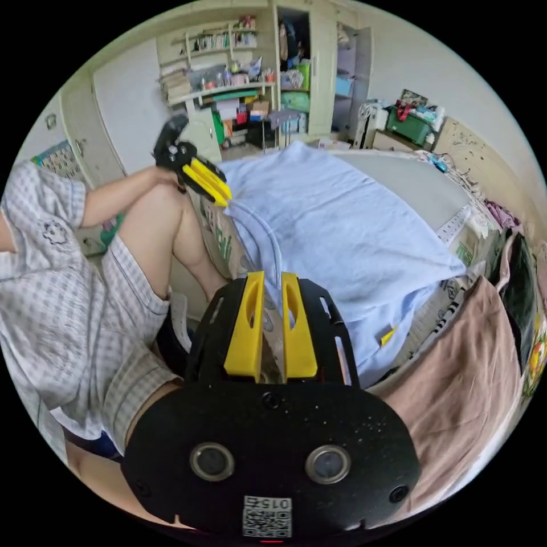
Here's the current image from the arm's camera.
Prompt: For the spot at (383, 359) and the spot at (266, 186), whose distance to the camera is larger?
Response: the spot at (266, 186)

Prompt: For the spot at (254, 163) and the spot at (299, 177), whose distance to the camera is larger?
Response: the spot at (254, 163)

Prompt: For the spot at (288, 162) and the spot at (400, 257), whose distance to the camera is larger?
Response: the spot at (288, 162)

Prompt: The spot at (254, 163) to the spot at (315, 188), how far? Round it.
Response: 0.26 m

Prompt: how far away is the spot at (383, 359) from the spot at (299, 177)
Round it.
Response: 0.45 m

